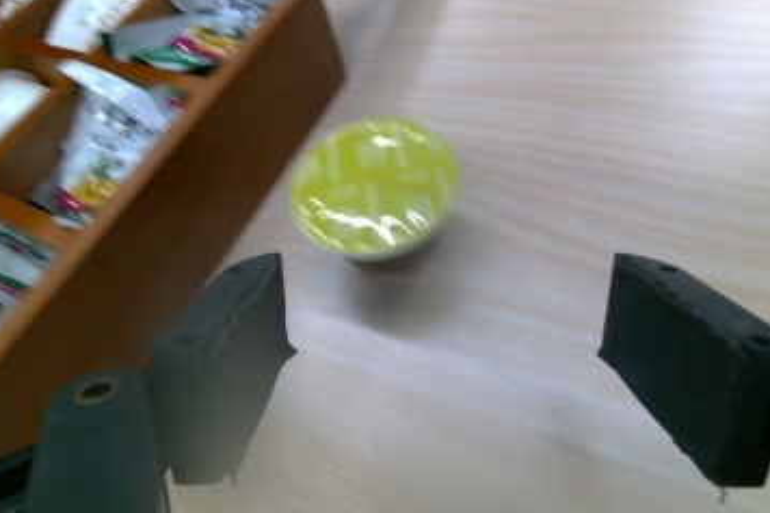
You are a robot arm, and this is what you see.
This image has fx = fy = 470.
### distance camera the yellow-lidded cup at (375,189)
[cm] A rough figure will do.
15 cm, roughly.

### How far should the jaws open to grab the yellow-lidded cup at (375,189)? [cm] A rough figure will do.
Around 5 cm across.

